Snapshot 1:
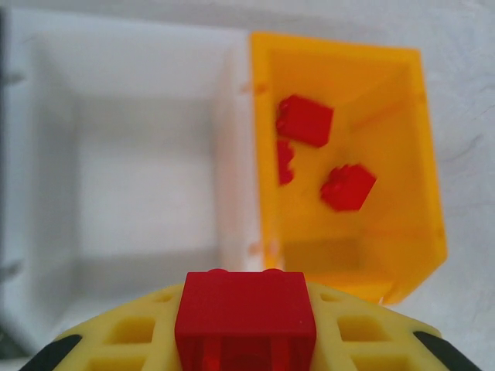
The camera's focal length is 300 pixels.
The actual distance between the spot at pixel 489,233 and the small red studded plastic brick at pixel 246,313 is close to 33.5 centimeters.
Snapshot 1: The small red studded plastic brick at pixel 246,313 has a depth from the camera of 6.7 centimeters.
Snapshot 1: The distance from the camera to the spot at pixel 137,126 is 22.5 centimeters.
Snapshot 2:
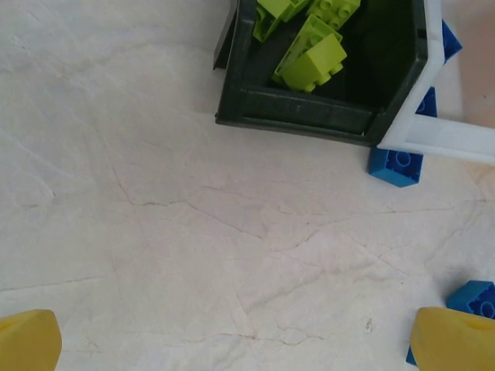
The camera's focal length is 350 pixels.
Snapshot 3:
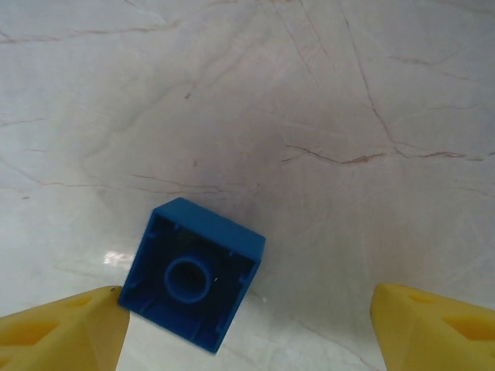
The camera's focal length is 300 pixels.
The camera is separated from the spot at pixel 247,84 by 9.6 centimeters.
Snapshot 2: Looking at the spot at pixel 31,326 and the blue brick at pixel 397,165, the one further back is the blue brick at pixel 397,165.
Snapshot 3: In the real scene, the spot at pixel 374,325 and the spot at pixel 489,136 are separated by 6.5 centimeters, point to point.
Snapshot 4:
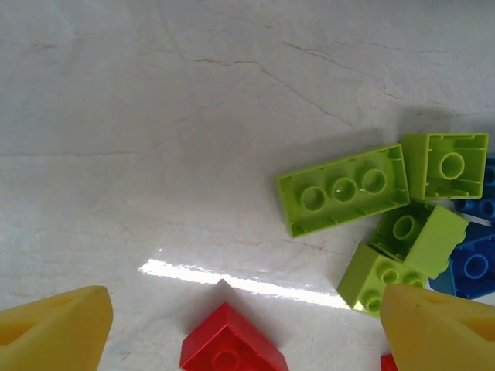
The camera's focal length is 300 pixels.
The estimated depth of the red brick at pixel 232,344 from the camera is 15.0 centimeters.
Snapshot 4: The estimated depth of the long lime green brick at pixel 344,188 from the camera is 15.2 centimeters.
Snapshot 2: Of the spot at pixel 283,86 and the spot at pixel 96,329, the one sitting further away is the spot at pixel 283,86.
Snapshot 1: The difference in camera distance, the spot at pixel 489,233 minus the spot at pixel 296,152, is 4.4 centimeters.
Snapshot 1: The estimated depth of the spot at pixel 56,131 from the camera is 16.8 centimeters.
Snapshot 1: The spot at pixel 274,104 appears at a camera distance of 24.4 centimeters.
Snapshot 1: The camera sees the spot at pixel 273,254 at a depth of 16.0 centimeters.
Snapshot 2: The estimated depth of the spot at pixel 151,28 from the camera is 25.7 centimeters.
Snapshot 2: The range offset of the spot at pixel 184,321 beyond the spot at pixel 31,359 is 14.5 centimeters.
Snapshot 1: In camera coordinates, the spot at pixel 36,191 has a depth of 14.2 centimeters.
